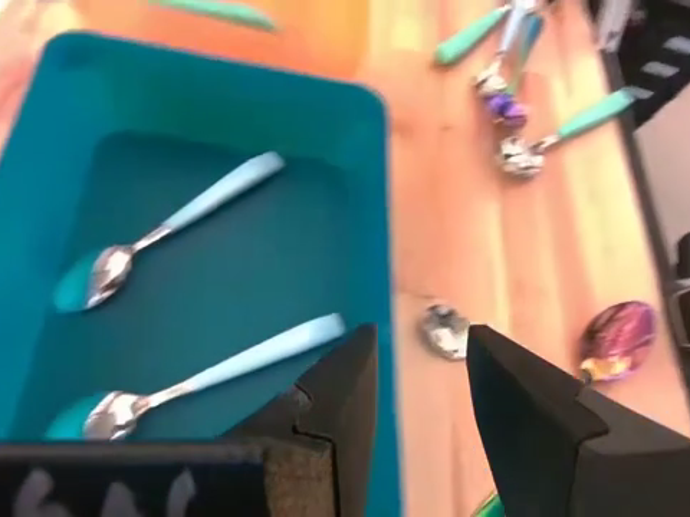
Depth check: is the spot at 189,114 in front of the spot at 446,137 from the camera's point of view?
yes

In this photo, does the spot at 617,206 lie less than 24 cm from the point the shot was taken from?
no

What's the camera's distance to the spot at 272,207?
From the lens, the spot at 272,207 is about 31.0 cm away.

